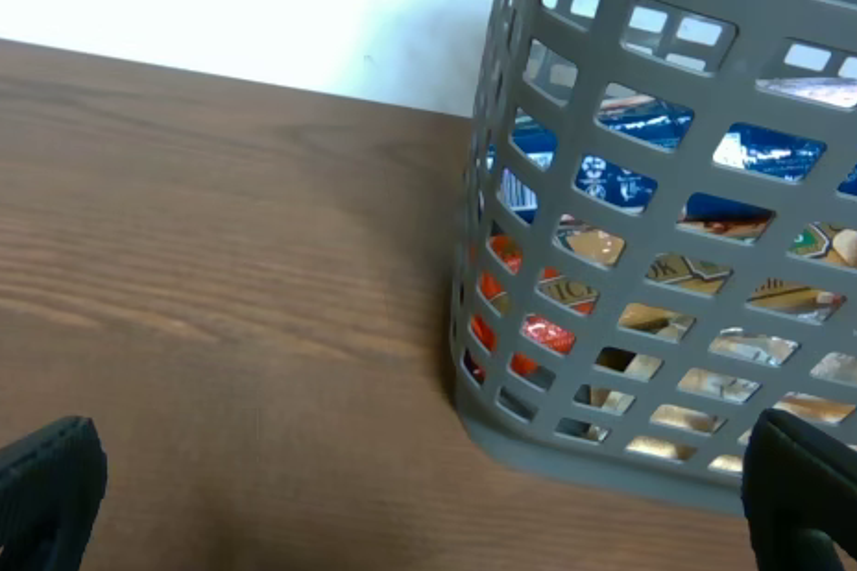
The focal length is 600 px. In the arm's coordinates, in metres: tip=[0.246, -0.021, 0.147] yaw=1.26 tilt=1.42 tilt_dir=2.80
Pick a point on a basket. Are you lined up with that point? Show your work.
Basket: at (771, 21)
Spot straight below the gripper: below the image
Gap right in the image ≈ 0.082 m
Gap up in the image ≈ 0.086 m
Image right, in the arm's axes = (cos(yaw), sin(yaw)) = (cos(1.26), sin(1.26)) = (0.306, 0.952)
Image up, in the arm's axes = (-sin(yaw), cos(yaw)) = (-0.952, 0.306)
Move = gap right × image right + gap up × image up = 0.082 × (0.306, 0.952) + 0.086 × (-0.952, 0.306) = (-0.057, 0.104) m
Target = tip + move = (0.246, -0.021) + (-0.057, 0.104) = (0.189, 0.083) m
Distance to move = √((-0.057)² + 0.104²) = 0.119 m
Lined up (within 0.02 m)? 0.119 ≥ 0.02, so no
